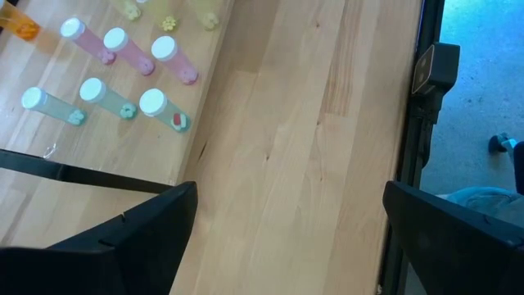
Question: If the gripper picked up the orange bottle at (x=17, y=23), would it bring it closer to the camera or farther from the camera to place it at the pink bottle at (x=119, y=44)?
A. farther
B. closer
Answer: B.

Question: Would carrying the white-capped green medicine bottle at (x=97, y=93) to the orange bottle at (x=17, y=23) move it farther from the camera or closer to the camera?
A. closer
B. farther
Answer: B.

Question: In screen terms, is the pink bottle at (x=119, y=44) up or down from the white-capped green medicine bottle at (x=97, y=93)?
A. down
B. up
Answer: B.

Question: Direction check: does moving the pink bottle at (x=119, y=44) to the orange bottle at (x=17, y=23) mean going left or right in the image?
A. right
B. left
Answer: B.

